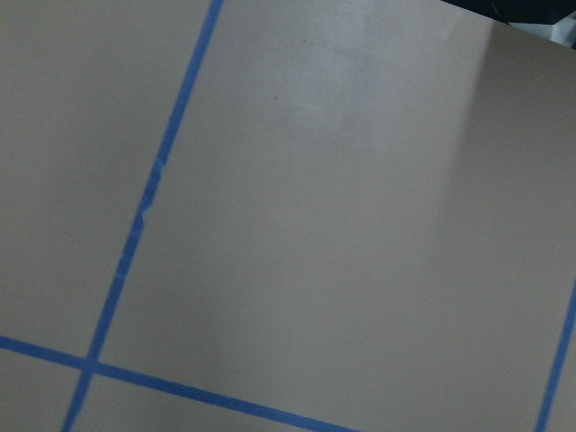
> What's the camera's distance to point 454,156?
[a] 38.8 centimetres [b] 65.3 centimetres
[a]
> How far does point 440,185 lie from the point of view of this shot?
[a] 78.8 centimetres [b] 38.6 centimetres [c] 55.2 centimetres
[b]
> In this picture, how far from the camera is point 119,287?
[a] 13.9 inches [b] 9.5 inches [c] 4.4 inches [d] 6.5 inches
[a]
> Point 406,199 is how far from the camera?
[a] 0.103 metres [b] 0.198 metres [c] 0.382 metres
[c]
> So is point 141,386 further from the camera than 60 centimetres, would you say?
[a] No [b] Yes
[a]
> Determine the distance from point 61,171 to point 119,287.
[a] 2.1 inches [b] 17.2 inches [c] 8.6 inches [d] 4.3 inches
[d]
